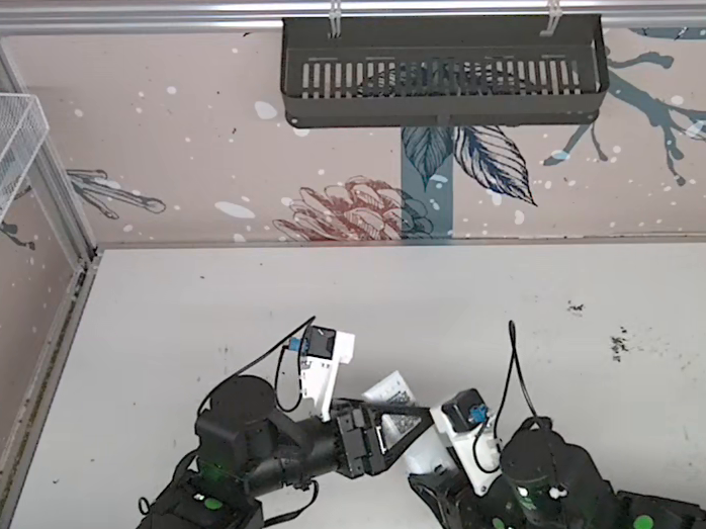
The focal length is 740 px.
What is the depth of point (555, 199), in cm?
123.6
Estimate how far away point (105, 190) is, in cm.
122.4
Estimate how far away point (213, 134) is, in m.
1.14
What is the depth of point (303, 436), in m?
0.65
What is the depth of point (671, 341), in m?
1.11
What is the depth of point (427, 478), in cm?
72.3
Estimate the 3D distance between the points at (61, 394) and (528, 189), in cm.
79.8
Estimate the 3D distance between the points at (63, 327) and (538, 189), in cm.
82.5
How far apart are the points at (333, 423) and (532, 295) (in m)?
0.56
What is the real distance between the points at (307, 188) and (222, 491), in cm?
67.0
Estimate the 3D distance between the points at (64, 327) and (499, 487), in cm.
85.6
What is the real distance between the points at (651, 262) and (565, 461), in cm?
76.1
